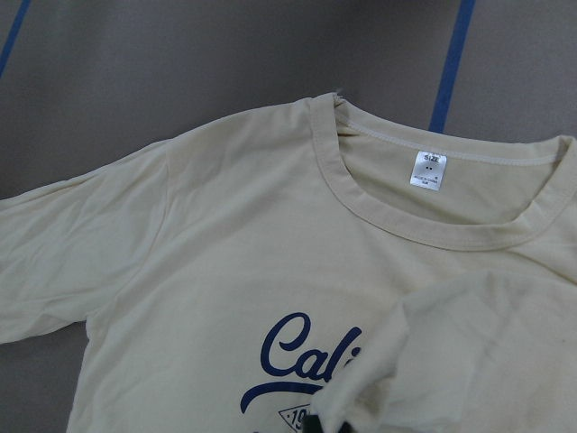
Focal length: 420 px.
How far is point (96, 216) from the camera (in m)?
0.34
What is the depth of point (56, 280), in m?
0.34
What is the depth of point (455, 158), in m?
0.30
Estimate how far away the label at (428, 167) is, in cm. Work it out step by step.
Physical size ≈ 2.5 cm
Edges: (424, 187), (432, 153)
Size in the image = sqrt((432 - 424)^2 + (187 - 153)^2) = 35 px
Depth = focal length * physical size / size in the image = 420 * 2.5 / 35 = 30.0 cm
